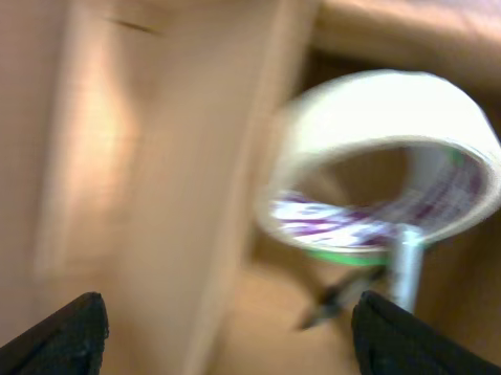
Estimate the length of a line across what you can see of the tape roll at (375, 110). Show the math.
Actual span ≈ 7.9 cm
Edges: (264, 192), (493, 131)
Apparent span = √((493 - 264)² + (192 - 131)²) = 237 px
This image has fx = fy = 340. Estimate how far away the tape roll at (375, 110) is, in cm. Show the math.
Depth = focal length × actual span / apparent span = 340 × 7.9 / 237 = 11.3 cm
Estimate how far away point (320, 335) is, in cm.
23.9
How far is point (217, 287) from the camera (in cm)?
14.6
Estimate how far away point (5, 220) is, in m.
0.272
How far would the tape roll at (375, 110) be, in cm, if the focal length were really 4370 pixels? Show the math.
Depth = focal length × actual span / apparent span = 4370 × 7.9 / 237 = 145.7 cm
